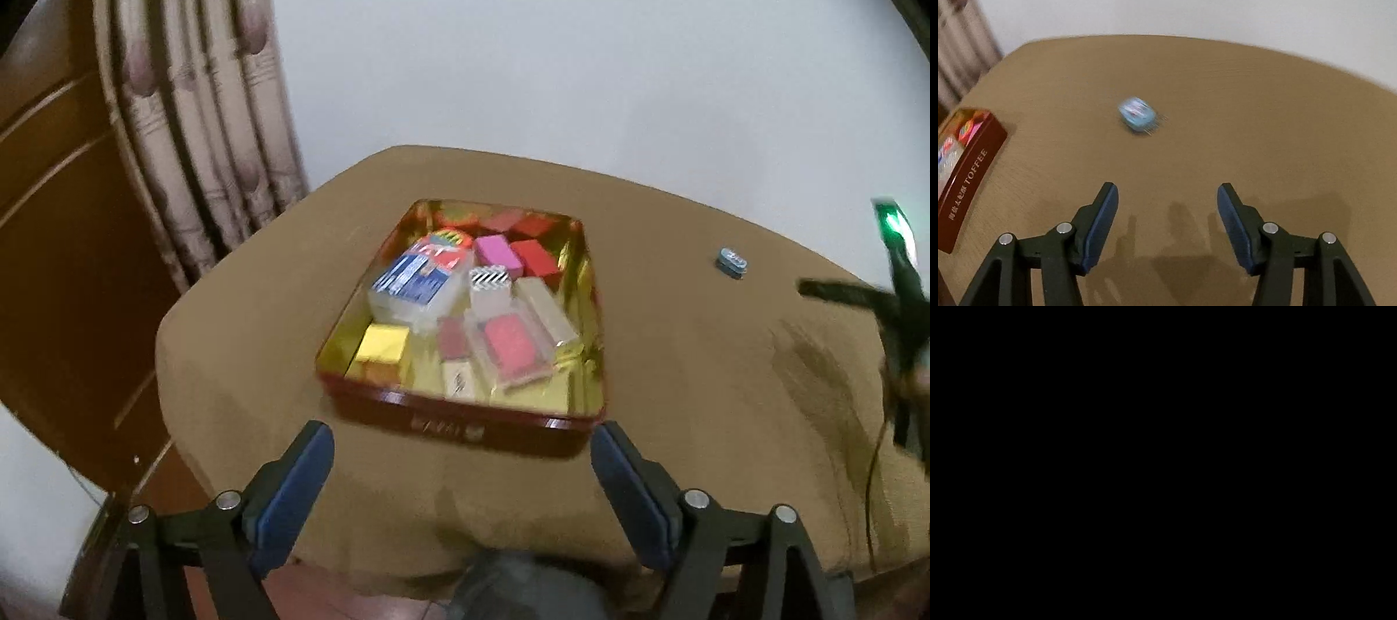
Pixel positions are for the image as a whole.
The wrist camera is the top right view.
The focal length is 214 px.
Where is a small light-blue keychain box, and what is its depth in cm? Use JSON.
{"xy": [1137, 115], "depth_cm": 21.5}
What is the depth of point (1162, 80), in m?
0.285
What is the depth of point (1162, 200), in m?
0.175
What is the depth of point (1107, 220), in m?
0.092
